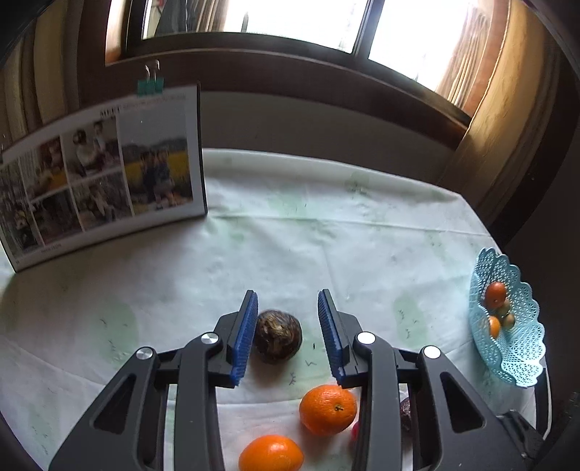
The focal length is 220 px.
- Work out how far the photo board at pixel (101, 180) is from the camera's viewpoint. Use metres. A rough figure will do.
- 0.16 m
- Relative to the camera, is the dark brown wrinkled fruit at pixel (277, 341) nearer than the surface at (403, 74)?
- yep
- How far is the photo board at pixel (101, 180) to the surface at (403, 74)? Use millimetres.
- 857 mm
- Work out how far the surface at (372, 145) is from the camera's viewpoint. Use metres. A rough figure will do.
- 0.62 m
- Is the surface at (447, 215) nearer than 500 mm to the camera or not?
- yep
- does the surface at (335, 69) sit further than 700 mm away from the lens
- nope
